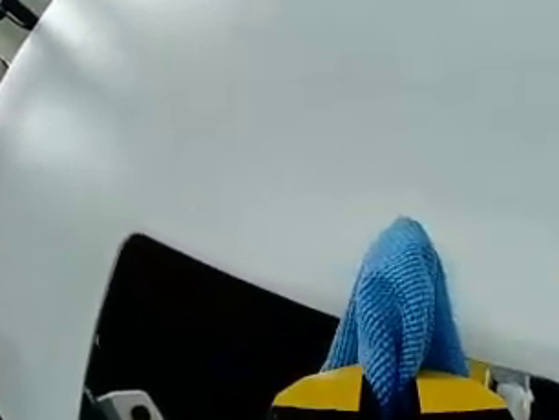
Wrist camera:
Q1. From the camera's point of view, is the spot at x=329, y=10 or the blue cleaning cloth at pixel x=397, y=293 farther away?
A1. The spot at x=329, y=10

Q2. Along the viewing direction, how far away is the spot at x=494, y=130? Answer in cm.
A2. 13.8 cm

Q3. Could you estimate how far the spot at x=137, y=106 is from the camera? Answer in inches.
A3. 10.0 in

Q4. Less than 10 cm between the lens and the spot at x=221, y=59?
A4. No

